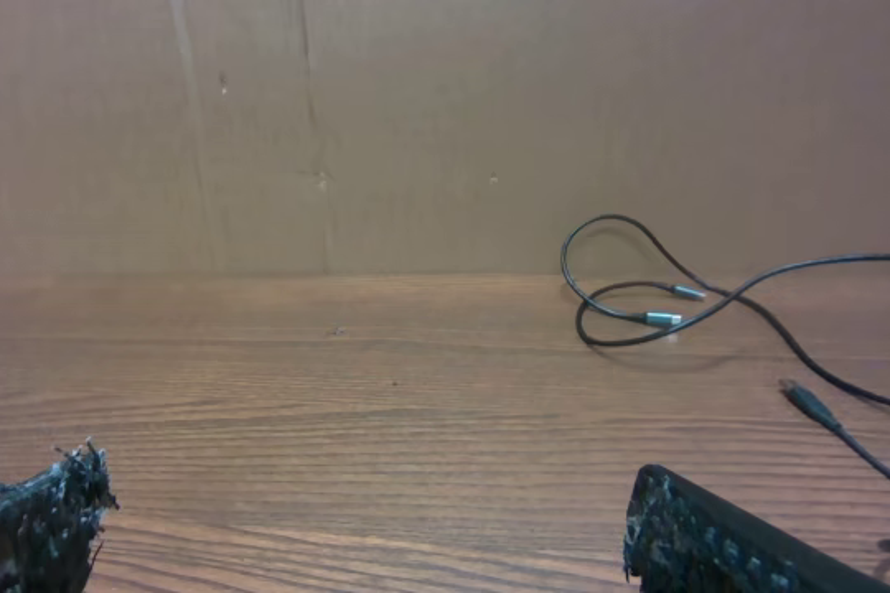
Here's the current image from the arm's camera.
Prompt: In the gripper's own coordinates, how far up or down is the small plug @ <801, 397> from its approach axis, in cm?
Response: Move 15.4 centimetres down.

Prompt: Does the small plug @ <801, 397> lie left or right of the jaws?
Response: From what I can see, right.

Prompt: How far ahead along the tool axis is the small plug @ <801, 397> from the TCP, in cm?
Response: Estimated 24.3 centimetres.

